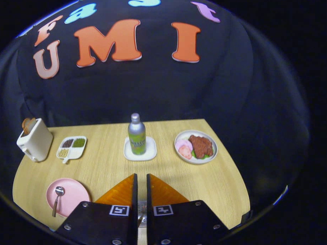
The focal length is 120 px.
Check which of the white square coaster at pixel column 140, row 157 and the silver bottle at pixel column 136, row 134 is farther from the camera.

white square coaster

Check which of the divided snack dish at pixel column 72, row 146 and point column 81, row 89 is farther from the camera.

point column 81, row 89

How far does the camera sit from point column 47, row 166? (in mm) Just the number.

284

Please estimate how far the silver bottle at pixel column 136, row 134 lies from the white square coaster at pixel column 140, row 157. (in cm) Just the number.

12.8

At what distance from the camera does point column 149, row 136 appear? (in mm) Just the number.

529

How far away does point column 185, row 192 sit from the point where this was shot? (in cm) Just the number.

30.9

